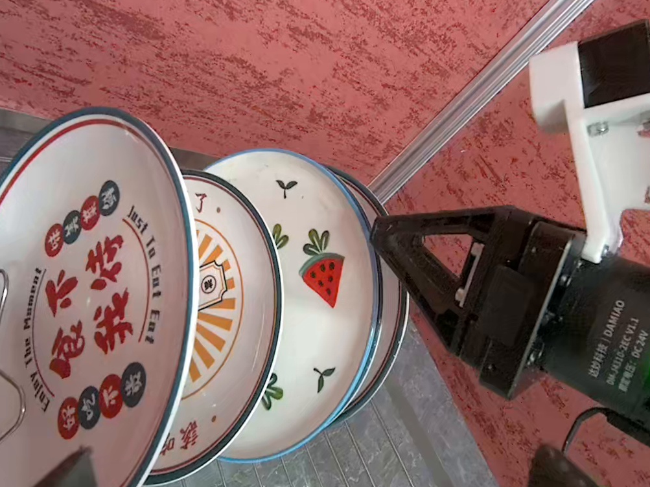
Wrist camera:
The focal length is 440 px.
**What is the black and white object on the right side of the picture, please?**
A robotic gripper

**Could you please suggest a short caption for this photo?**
Decorated plates beside a robotic gripper

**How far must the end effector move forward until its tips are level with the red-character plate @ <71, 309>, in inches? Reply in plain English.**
5.2 inches in the pointing direction.

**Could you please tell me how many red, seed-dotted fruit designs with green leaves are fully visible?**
There is one such design.

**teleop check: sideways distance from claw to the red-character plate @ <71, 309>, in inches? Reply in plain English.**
5.0 inches left.

